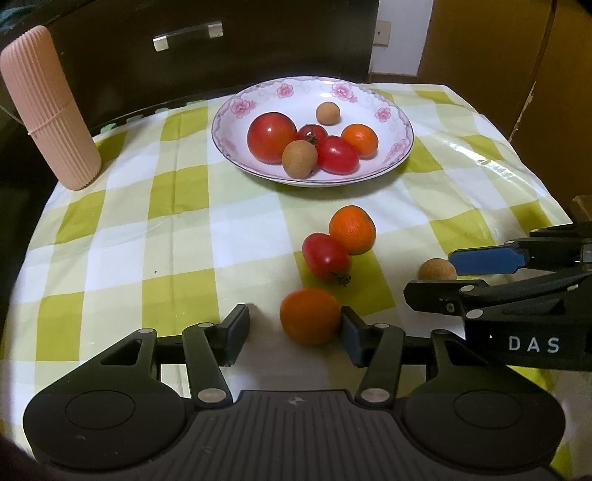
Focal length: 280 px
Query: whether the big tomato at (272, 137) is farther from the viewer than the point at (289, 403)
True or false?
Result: True
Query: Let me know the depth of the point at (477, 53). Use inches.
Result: 19.7 inches
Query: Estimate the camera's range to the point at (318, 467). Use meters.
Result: 0.039 meters
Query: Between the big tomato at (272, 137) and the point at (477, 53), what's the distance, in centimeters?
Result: 76.8 centimeters
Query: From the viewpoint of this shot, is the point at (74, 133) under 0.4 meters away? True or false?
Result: True
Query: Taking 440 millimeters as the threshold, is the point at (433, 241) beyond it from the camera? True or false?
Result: False
